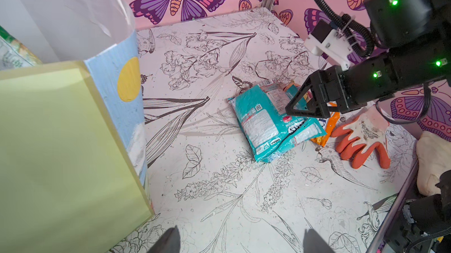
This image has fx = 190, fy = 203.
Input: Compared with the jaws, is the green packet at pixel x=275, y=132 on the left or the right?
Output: right
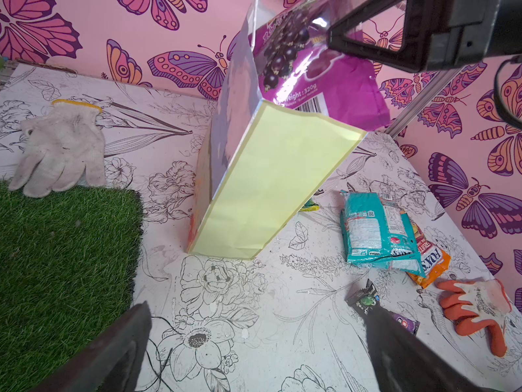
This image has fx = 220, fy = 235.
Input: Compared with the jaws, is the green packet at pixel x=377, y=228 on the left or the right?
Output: right
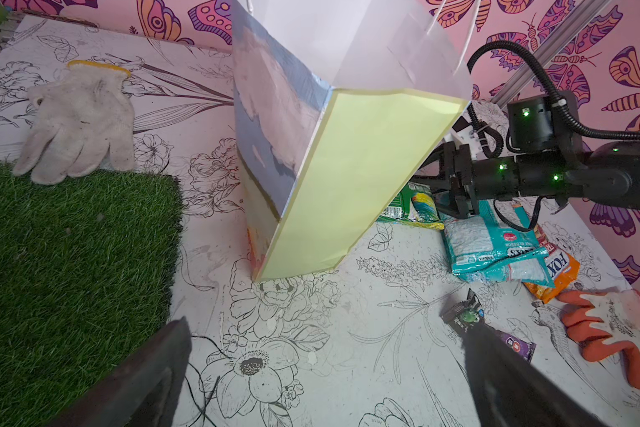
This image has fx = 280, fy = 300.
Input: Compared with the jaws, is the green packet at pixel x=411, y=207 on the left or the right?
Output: right
